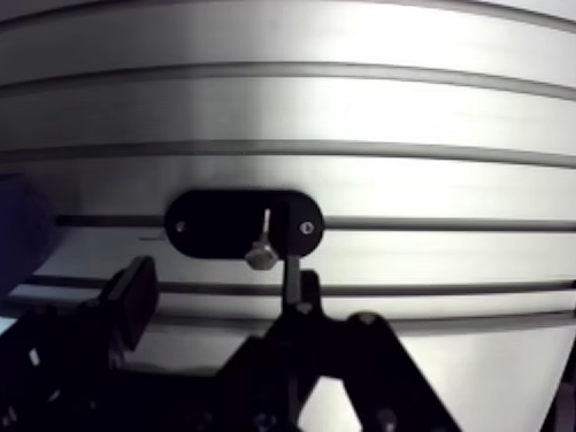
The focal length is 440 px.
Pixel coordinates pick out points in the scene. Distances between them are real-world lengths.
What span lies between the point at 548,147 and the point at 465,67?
0.086 m

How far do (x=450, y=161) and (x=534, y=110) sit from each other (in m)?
0.073

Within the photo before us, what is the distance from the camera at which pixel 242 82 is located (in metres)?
0.264

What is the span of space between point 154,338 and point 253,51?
0.214 m

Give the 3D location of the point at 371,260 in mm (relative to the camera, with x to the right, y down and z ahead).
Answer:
(57, 30, 297)

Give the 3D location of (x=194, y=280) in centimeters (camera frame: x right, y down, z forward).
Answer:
(-6.5, 4.5, 30.3)

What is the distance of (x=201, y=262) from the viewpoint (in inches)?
11.81

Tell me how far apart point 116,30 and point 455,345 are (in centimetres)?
32.7

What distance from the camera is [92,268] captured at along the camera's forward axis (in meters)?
0.305

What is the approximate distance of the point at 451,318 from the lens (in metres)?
0.311

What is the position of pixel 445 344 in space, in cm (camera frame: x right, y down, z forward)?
(11.7, 9.5, 30.5)

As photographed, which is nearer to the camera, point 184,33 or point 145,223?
point 184,33

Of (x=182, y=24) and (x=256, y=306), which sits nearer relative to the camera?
(x=182, y=24)

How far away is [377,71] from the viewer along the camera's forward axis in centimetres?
26.8

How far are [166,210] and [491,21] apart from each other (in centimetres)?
25.2

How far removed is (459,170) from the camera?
0.277 m

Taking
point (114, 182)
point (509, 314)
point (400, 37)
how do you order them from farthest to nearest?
point (509, 314) > point (114, 182) > point (400, 37)

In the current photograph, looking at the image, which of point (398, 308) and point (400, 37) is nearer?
point (400, 37)

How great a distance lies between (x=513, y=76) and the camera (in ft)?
0.843

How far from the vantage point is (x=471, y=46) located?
0.253 m

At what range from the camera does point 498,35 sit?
24.9 cm

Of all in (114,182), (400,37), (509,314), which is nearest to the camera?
(400,37)

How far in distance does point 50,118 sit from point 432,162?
0.866 ft
